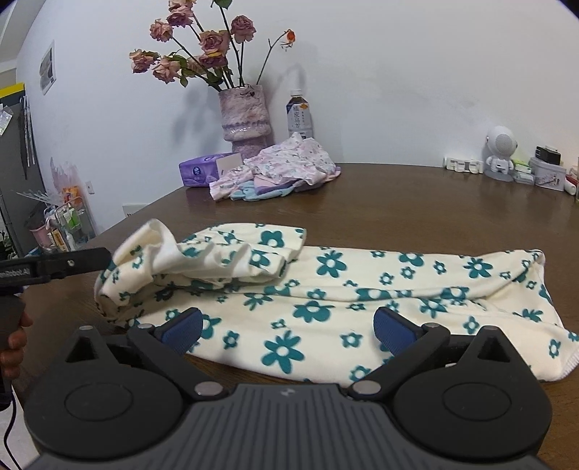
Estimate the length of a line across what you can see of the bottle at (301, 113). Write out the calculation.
Actual size ≈ 5.8 cm
Edge pixels: (287, 115), (310, 112)
Apparent size = sqrt((310 - 287)^2 + (115 - 112)^2) = 23 px
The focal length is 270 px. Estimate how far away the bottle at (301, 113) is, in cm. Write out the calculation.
Distance from the camera = focal length * actual size / apparent size = 270 * 5.8 / 23 = 68.1 cm
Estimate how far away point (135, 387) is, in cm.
4.9
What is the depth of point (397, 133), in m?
0.627
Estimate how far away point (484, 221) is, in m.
0.325
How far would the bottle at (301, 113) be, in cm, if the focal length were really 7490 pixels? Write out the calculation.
Distance from the camera = focal length * actual size / apparent size = 7490 * 5.8 / 23 = 1888.8 cm
